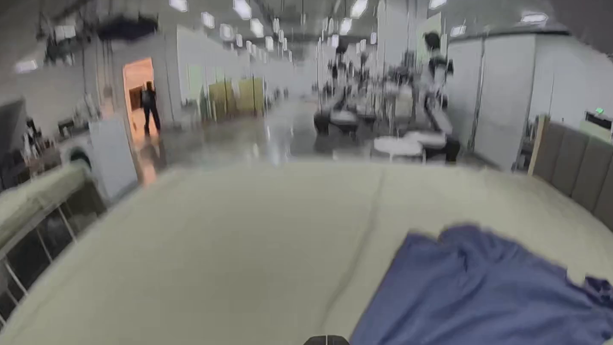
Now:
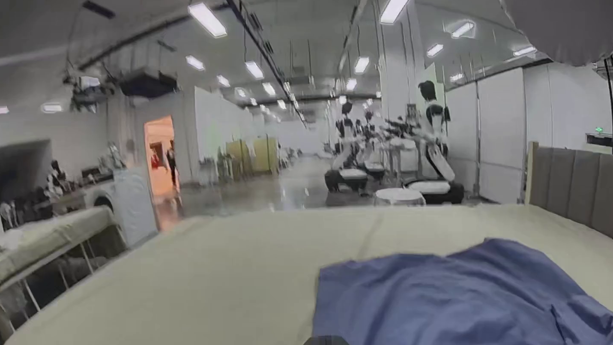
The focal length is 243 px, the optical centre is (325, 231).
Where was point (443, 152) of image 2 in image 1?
[442, 105]
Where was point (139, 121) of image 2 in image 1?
[117, 65]
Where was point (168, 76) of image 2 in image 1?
[148, 19]
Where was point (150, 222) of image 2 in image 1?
[130, 171]
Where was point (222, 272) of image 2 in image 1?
[212, 245]
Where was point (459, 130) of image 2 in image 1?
[459, 84]
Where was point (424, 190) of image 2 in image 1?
[421, 142]
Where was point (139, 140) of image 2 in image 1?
[118, 85]
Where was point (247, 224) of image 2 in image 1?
[236, 178]
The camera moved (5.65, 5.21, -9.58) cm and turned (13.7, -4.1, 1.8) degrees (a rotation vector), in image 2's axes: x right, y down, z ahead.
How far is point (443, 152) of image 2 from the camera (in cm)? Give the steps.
Same point in image 1: (442, 105)
Lens distortion: too large to triangulate
Depth ~ 255.2 cm
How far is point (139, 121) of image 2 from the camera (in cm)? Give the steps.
Same point in image 1: (117, 65)
Lens distortion: too large to triangulate
Depth ~ 568.9 cm
